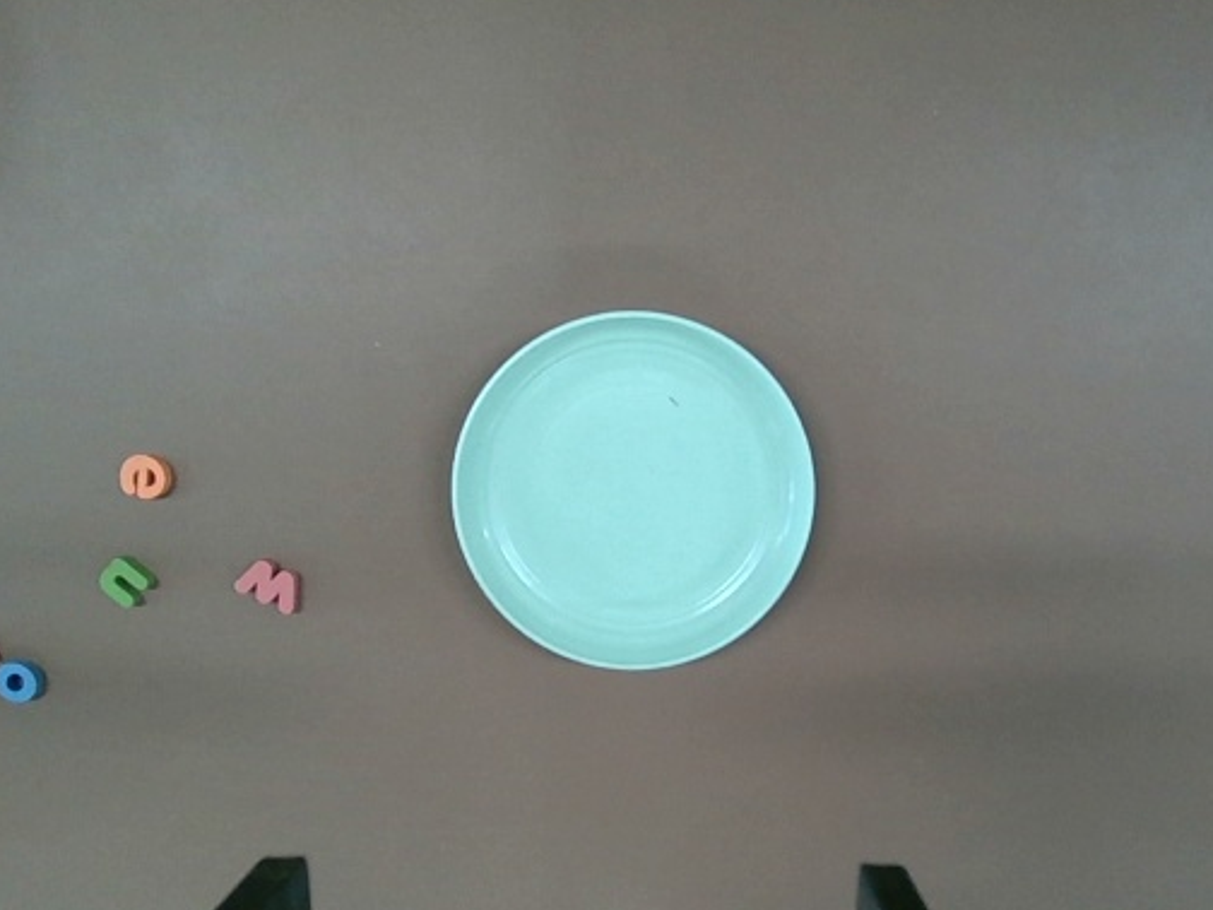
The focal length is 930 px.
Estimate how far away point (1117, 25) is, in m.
0.49
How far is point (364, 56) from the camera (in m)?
0.49
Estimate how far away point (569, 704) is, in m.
0.56
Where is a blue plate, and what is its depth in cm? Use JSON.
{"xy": [634, 458], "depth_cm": 52.6}
